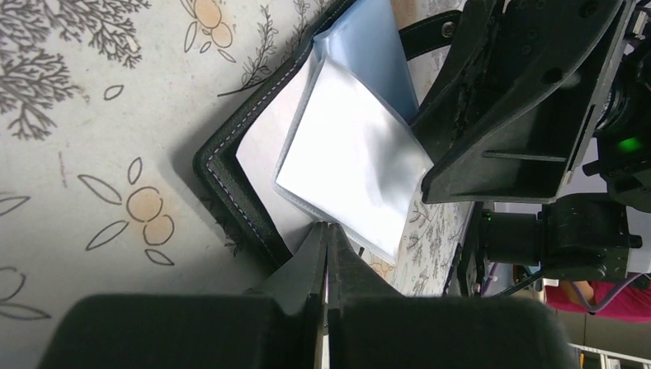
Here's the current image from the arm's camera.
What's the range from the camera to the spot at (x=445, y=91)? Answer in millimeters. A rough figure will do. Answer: 188 millimeters
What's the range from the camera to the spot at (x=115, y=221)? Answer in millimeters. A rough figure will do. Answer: 86 millimeters
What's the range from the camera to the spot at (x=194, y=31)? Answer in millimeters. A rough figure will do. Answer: 105 millimeters
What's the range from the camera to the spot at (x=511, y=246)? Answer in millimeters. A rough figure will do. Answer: 400 millimeters
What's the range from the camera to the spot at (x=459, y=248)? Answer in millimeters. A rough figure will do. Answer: 374 millimeters
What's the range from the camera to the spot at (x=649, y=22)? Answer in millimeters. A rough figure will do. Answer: 189 millimeters
